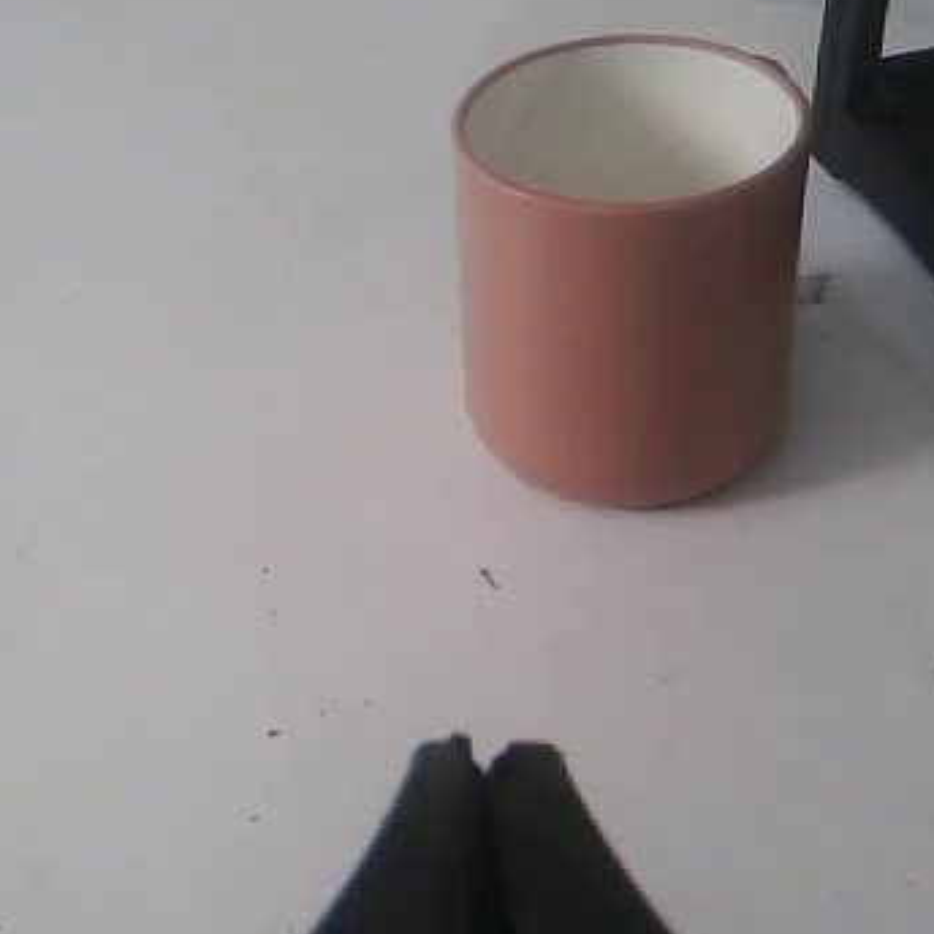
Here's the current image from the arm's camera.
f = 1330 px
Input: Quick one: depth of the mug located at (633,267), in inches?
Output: 11.1 inches or so.
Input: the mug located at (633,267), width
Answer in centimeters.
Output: Approximately 7.7 centimeters.
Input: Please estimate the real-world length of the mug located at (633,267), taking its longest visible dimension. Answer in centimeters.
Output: 11.6 centimeters, roughly.
